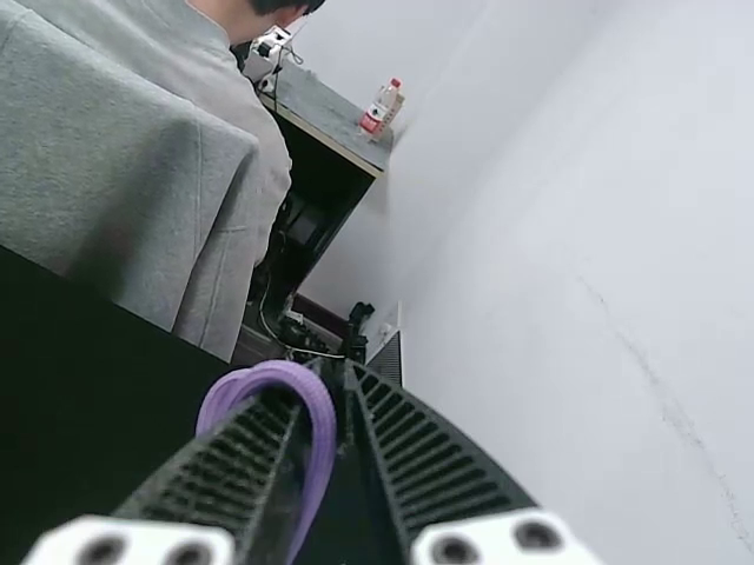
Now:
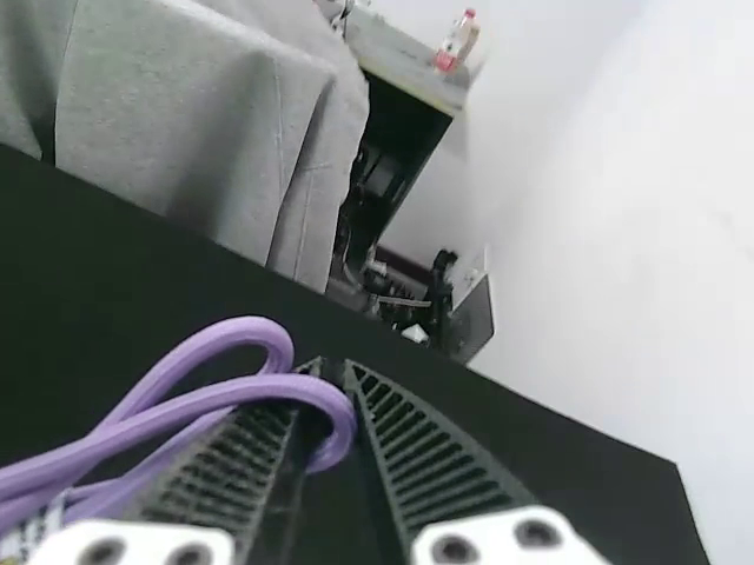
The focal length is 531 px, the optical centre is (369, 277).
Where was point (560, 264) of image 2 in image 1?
[464, 327]
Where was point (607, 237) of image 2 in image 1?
[505, 306]
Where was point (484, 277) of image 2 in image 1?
[397, 333]
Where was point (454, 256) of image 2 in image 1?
[370, 308]
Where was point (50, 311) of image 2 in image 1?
out of view
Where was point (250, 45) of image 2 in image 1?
[175, 113]
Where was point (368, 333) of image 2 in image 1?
hidden
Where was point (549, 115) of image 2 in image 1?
[462, 185]
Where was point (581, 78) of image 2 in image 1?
[491, 154]
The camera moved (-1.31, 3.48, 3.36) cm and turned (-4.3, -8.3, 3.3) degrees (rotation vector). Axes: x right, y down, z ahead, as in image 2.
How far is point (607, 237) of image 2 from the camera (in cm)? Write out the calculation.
In image 1: (505, 306)
Lens distortion: small
Without the rotation = (505, 306) rotated by (4.3, 8.3, -3.3) degrees = (591, 256)
Shift in y = 256 - 237 = 19 px
Pixels from centre = 256 - 277 = -21 px
Depth = (focal length * move down - pixels from centre * move ahead) / shift = (531 * 3.48 - (-21) * 3.36) / 19 = (1847.88 - (-70.56)) / 19 = 1918.44 / 19 = 101.0 cm
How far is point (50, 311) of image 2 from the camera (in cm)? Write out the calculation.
In image 1: out of view, so can't triangulate
Depth by eye ≈ 43.0 cm
